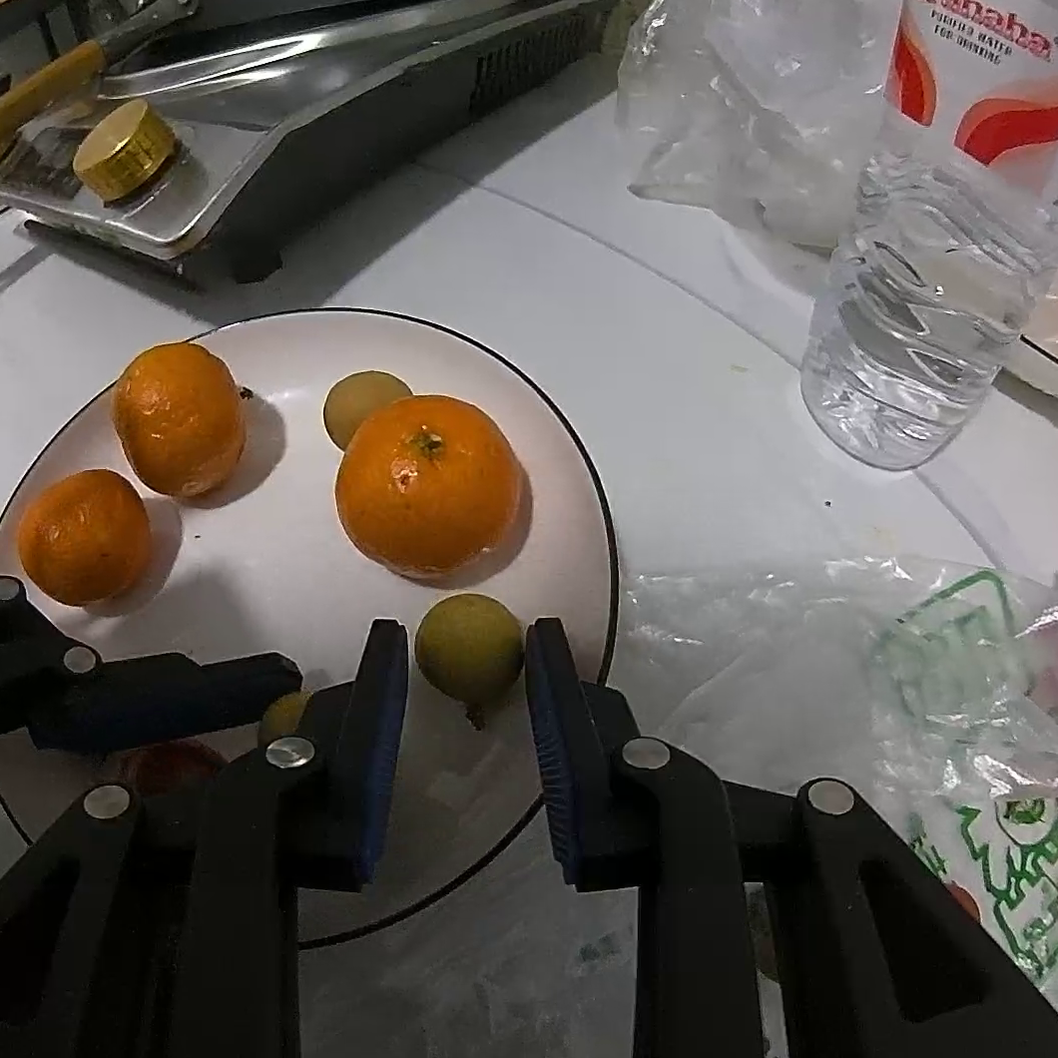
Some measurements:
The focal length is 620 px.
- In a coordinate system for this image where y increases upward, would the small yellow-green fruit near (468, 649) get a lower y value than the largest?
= yes
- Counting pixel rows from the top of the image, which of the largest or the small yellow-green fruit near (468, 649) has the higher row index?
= the small yellow-green fruit
